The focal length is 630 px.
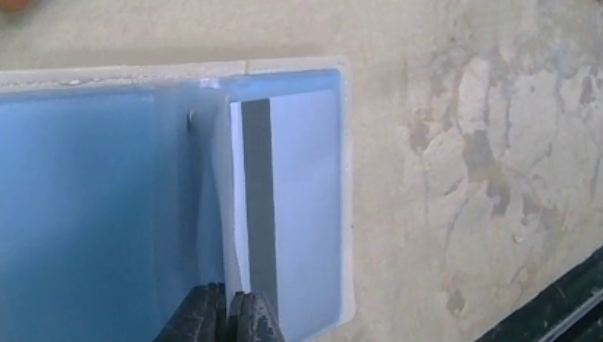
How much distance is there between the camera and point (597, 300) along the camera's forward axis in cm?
39.7

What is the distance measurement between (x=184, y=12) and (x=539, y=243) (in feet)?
0.786

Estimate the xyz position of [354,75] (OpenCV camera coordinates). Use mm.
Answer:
(22, -40, 270)

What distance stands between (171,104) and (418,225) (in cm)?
15.9

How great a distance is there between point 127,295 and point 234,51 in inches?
4.34

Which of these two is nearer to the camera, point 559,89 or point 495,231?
point 495,231

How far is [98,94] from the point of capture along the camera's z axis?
14.6cm

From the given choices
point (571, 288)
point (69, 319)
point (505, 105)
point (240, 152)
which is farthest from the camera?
point (571, 288)

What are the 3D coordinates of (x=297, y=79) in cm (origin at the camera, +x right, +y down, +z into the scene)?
(-0.2, -3.0, 20.9)

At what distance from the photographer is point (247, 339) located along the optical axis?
10.6 cm

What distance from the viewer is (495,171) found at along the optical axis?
33.2 cm

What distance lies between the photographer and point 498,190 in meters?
0.333

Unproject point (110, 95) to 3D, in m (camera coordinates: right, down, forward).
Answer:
(-0.046, -0.018, 0.148)

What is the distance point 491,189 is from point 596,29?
166mm

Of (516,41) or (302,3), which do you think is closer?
(302,3)

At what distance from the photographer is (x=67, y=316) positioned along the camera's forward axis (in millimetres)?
138

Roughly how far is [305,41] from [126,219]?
12.9 centimetres

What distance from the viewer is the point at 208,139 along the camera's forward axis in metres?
0.161

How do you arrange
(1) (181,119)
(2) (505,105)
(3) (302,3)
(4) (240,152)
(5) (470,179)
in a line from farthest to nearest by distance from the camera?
(2) (505,105), (5) (470,179), (3) (302,3), (4) (240,152), (1) (181,119)

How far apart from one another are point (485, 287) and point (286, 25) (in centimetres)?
16.7

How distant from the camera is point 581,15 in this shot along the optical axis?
40.8 cm

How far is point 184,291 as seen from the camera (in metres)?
0.158

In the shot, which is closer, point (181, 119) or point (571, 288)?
point (181, 119)
